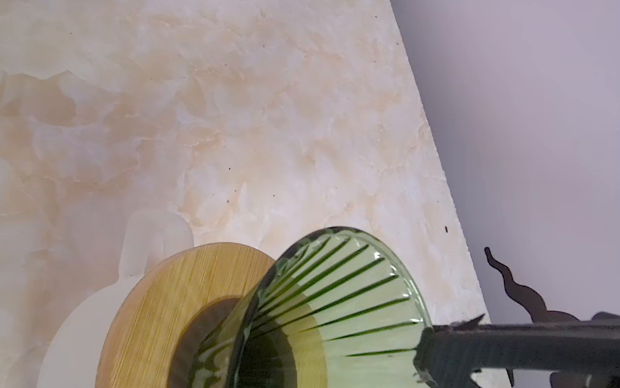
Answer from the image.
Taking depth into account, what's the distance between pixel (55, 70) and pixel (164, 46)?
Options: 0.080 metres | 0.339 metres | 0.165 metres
0.080 metres

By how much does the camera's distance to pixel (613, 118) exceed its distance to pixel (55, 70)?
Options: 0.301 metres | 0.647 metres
0.301 metres

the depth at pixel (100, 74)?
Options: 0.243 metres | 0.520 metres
0.243 metres

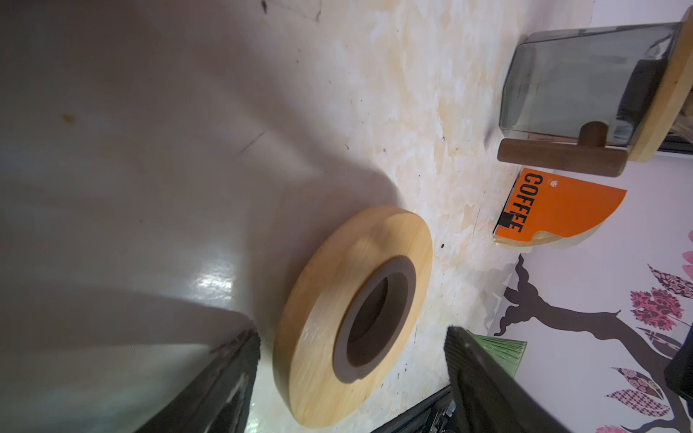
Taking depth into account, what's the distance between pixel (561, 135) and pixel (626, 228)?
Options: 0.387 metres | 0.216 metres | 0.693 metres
0.693 metres

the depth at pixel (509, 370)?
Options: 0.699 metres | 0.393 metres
0.393 metres

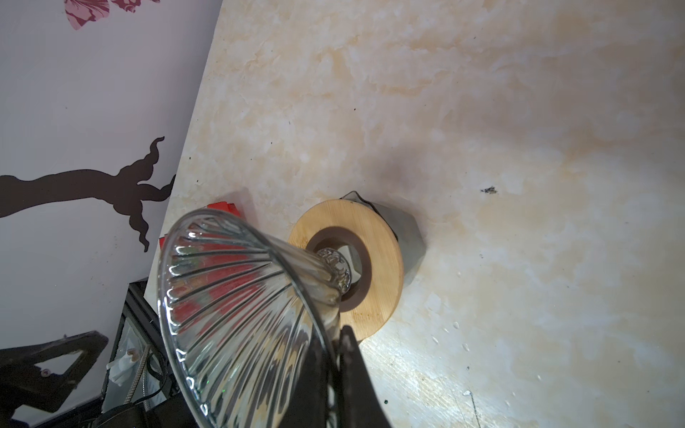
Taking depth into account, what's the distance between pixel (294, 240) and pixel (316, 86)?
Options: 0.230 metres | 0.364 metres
0.230 metres

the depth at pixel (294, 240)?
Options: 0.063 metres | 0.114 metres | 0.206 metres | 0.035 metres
0.206 metres

